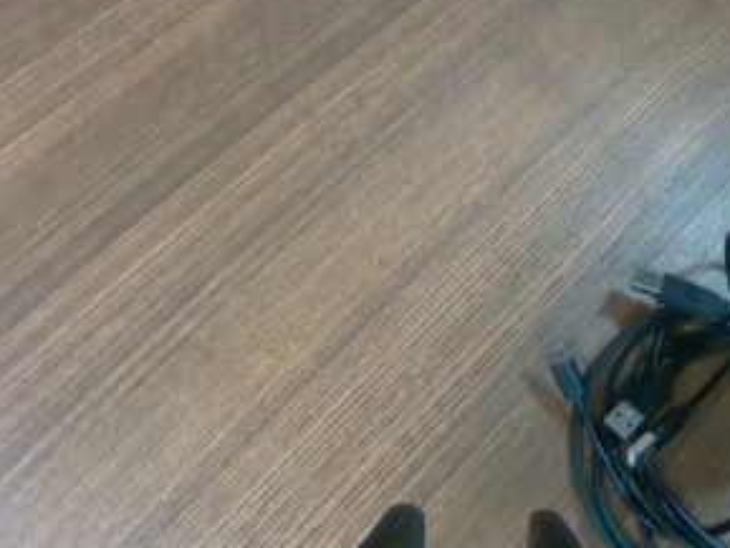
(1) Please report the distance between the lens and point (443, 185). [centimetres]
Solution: about 37.4 centimetres
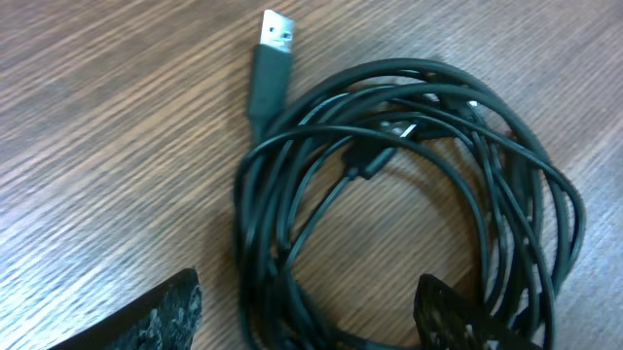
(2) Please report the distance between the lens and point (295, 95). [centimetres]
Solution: about 12.4 centimetres
